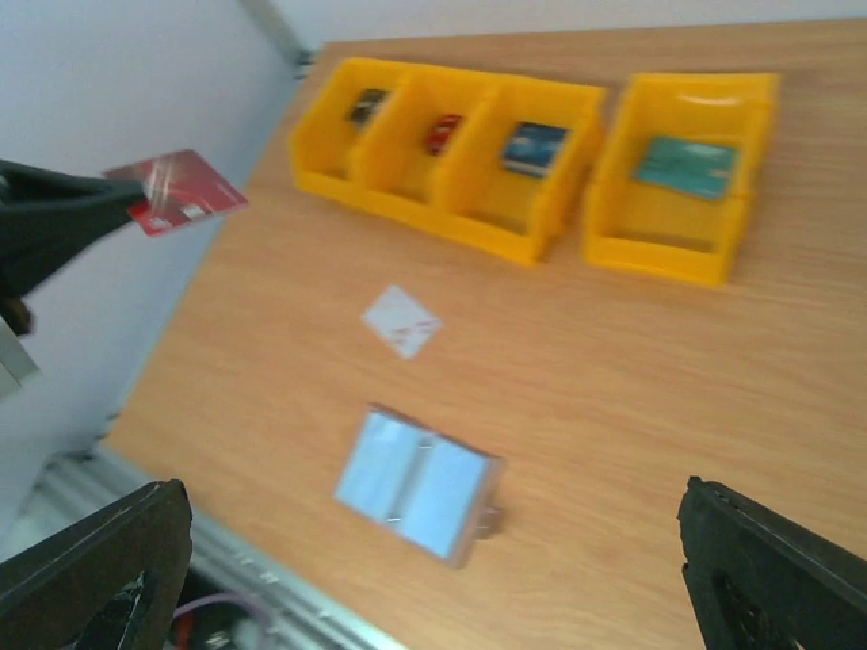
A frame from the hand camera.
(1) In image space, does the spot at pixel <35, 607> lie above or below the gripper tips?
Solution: In the image, the spot at pixel <35, 607> is below the gripper tips.
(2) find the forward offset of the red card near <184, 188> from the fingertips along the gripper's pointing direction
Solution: The red card near <184, 188> is 22.1 centimeters ahead.
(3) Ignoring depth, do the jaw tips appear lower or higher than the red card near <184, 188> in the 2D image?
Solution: In the 2D image, the jaw tips appear lower than the red card near <184, 188>.
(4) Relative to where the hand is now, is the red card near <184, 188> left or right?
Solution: From what I can see, left.
